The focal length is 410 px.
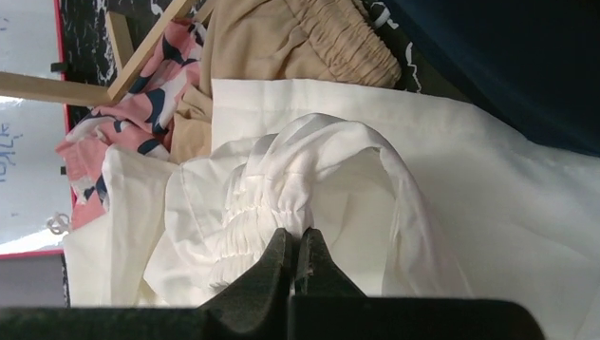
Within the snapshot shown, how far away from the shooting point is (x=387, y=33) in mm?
301

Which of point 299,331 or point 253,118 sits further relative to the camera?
point 253,118

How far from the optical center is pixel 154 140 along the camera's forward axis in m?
0.46

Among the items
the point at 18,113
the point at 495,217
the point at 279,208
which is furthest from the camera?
the point at 18,113

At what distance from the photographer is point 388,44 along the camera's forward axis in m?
0.30

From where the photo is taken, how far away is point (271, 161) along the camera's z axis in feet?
0.54

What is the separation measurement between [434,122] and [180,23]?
0.958 ft

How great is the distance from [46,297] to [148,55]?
55.8 cm

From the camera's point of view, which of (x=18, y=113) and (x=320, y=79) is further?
(x=18, y=113)

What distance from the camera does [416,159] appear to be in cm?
25.2

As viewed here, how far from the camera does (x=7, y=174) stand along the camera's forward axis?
0.63 meters

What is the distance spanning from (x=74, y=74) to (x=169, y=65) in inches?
10.64

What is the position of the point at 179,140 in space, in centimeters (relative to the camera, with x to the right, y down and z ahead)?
(-10.8, -2.7, 38.0)

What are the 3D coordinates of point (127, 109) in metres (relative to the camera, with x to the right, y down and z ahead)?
(-0.192, -0.067, 0.472)

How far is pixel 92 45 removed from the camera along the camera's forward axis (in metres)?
0.65

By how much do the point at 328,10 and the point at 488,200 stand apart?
177 millimetres

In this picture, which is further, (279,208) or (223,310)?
(279,208)

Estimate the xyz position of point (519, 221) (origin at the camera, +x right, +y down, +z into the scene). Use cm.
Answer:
(12.9, 3.0, 23.3)

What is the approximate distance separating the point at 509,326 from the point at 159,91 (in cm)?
48.9

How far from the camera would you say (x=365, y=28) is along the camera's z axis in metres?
0.28

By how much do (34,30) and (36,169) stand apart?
20.4cm

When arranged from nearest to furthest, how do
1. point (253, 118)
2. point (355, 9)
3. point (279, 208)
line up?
point (279, 208) < point (355, 9) < point (253, 118)

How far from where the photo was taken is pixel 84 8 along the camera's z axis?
0.67 m
